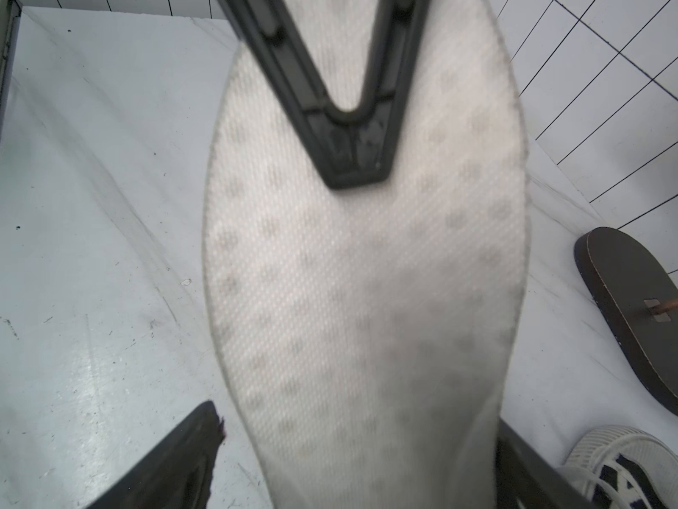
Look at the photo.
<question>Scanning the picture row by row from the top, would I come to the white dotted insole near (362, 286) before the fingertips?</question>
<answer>yes</answer>
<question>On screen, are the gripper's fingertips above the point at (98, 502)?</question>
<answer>yes</answer>
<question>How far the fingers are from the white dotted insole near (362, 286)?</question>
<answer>around 5.1 centimetres</answer>
